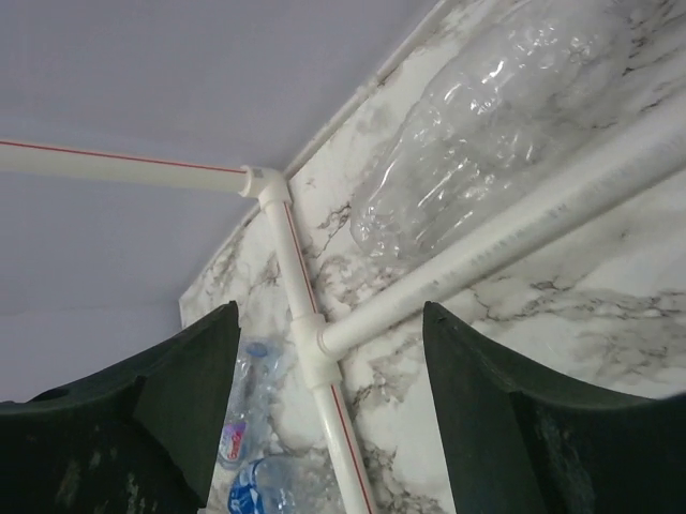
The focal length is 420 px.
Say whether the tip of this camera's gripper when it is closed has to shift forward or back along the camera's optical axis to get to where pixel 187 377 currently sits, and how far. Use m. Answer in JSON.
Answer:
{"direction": "back", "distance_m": 0.048}

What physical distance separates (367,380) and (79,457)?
317mm

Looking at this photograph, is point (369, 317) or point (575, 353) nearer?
point (575, 353)

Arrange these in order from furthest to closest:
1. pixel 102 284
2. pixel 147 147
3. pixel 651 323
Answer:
pixel 102 284 → pixel 147 147 → pixel 651 323

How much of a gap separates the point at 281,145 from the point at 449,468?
1.250 ft

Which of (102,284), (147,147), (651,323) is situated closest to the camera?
(651,323)

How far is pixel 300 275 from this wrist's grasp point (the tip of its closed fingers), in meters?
0.27

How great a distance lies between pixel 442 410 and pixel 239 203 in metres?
0.45

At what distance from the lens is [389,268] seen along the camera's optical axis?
1.118ft

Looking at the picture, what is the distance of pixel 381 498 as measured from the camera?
1.149 ft

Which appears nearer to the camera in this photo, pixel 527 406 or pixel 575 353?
pixel 527 406

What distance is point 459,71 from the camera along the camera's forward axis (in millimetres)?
286

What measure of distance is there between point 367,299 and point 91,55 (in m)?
0.27

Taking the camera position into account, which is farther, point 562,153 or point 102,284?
point 102,284

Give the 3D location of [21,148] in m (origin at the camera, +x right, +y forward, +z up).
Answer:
(-0.242, 0.309, 0.083)

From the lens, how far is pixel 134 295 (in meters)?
0.74

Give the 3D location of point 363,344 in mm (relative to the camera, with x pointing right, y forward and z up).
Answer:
(15, 366, -73)

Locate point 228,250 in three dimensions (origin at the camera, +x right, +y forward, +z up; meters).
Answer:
(-0.168, 0.602, 0.014)

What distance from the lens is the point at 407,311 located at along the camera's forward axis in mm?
297

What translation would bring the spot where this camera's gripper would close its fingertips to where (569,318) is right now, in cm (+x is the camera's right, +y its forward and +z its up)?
(12.8, 7.9, -1.3)

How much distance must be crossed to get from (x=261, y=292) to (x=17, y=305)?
443 millimetres

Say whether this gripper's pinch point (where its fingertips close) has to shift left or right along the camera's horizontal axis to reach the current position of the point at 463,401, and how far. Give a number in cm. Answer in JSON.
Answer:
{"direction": "right", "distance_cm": 3.3}

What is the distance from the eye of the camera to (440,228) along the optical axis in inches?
11.80

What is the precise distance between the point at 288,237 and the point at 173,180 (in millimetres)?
122

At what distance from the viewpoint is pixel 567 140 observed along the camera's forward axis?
229mm

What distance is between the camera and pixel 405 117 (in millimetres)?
326

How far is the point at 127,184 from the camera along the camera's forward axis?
17.09 inches
